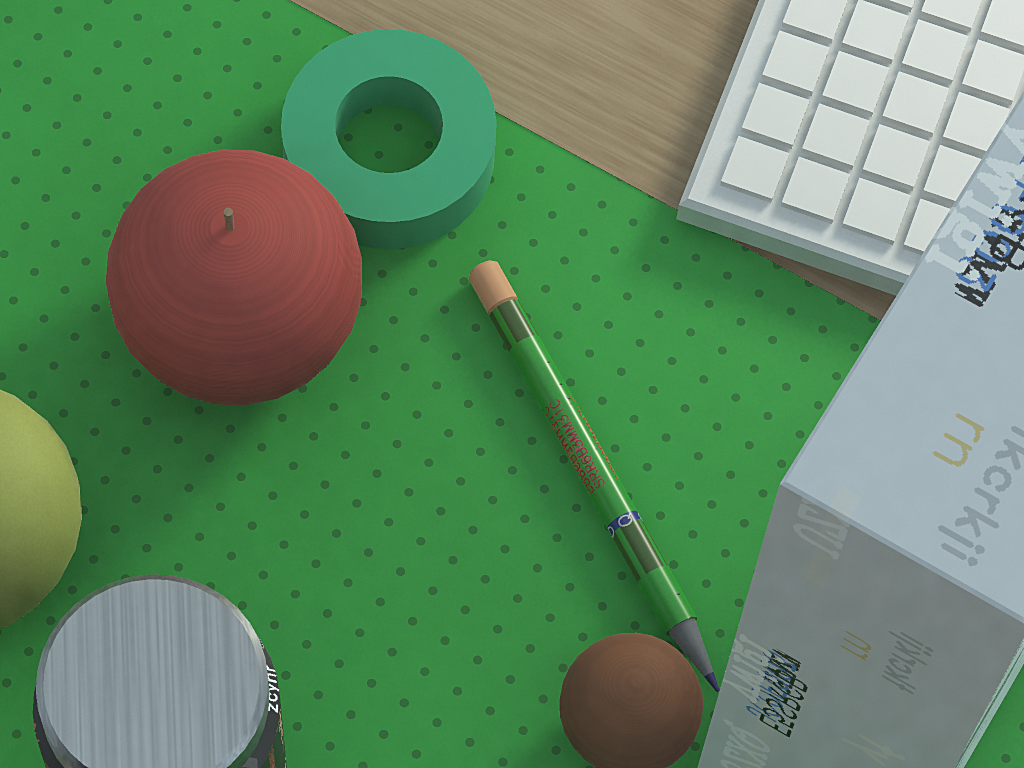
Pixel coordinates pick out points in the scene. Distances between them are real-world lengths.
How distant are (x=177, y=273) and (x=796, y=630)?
0.269 m

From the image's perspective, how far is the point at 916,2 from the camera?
3.483 feet

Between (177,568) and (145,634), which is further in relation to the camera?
(177,568)

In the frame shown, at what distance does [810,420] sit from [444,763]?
150mm

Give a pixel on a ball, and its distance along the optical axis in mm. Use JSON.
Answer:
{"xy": [631, 703], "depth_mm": 948}

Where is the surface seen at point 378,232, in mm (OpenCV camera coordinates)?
(-39, -45, 1029)

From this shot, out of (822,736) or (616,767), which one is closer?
(822,736)

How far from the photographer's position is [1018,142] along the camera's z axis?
72.7cm

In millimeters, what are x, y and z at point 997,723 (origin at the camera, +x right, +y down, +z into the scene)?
(138, 96, 990)

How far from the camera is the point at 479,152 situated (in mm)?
1032

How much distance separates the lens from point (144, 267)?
97.1cm

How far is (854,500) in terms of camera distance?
0.696m

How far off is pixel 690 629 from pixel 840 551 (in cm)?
28.2

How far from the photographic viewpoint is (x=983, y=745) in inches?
38.87

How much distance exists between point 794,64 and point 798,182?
0.039 metres

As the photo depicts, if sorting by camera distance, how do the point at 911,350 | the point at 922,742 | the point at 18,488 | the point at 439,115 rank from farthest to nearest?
the point at 439,115 > the point at 18,488 > the point at 922,742 > the point at 911,350

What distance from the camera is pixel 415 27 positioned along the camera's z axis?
1.069m

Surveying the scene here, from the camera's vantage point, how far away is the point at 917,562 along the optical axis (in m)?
0.692
